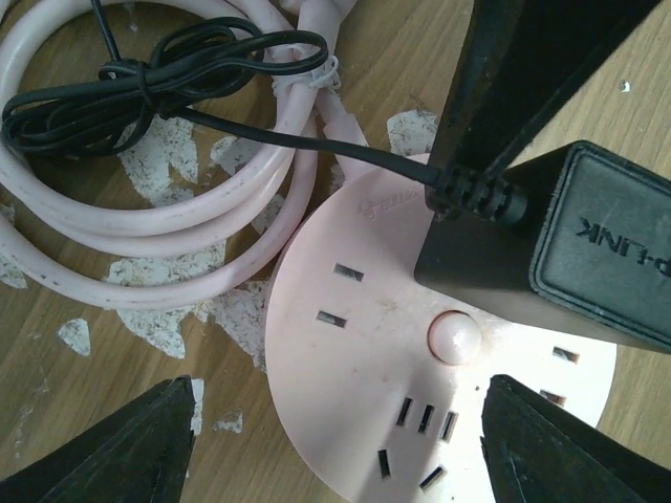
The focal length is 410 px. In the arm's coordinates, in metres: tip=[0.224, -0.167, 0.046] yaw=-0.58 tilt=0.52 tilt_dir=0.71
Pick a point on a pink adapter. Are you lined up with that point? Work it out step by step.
Pink adapter: pixel (383, 364)
Where the gripper would land: (331, 393)
Gap right in the image ≈ 0.014 m
Gap up in the image ≈ 0.007 m
Image right, in the arm's axes = (cos(yaw), sin(yaw)) = (cos(-0.58), sin(-0.58)) = (0.836, -0.548)
Image up, in the arm's axes = (-sin(yaw), cos(yaw)) = (0.548, 0.836)
Move = gap right * image right + gap up * image up = 0.014 * (0.836, -0.548) + 0.007 * (0.548, 0.836) = (0.016, -0.002) m
New position = tip + move = (0.224, -0.167) + (0.016, -0.002) = (0.240, -0.169) m
Distance to move = sqrt(0.016^2 + (-0.002)^2) = 0.016 m
Lined up (within 0.02 m)? 0.016 < 0.02, so yes
